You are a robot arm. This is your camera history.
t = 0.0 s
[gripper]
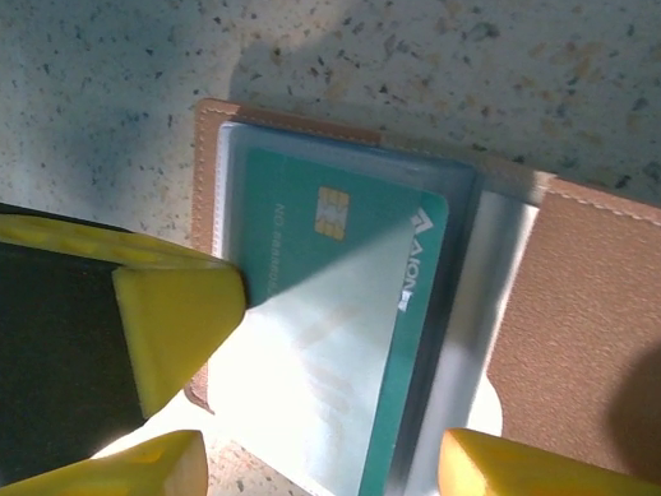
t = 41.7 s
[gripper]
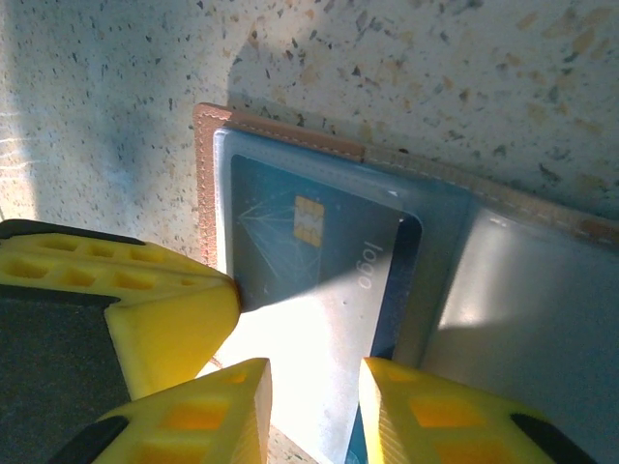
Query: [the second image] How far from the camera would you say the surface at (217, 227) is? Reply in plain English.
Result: Roughly 12.0 cm.
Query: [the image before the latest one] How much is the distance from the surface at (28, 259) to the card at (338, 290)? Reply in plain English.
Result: approx 6.4 cm
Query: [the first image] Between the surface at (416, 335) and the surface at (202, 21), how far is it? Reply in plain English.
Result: approx 10.6 cm
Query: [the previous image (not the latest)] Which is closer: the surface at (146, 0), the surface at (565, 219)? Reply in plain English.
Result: The surface at (565, 219) is closer.
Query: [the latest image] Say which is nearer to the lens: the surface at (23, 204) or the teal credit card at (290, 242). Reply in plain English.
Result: The teal credit card at (290, 242) is closest.
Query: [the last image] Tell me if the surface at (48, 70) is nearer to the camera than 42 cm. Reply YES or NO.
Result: YES
